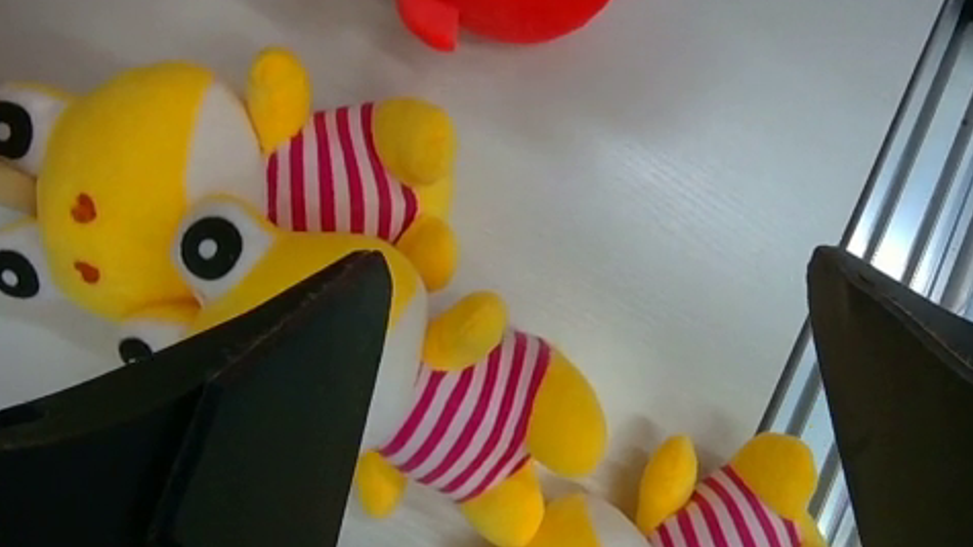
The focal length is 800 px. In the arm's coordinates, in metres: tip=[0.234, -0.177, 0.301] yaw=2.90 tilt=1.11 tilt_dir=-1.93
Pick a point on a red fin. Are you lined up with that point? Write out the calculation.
Red fin: at (422, 11)
Going straight down, the gripper lands at: (493, 317)
Error right in the image ≈ -0.036 m
Error up in the image ≈ 0.145 m
Image right, in the arm's axes = (cos(yaw), sin(yaw)) = (cos(2.90), sin(2.90)) = (-0.971, 0.239)
Image up, in the arm's axes = (-sin(yaw), cos(yaw)) = (-0.239, -0.971)
Move = error right × image right + error up × image up = -0.036 × (-0.971, 0.239) + 0.145 × (-0.239, -0.971) = (0.000, -0.149) m
Goal = tip + move = (0.234, -0.177) + (0.000, -0.149) = (0.234, -0.326) m
Distance to move = √(0.000² + (-0.149)²) = 0.149 m
Lined up (within 0.02 m)? 0.149 ≥ 0.02, so no
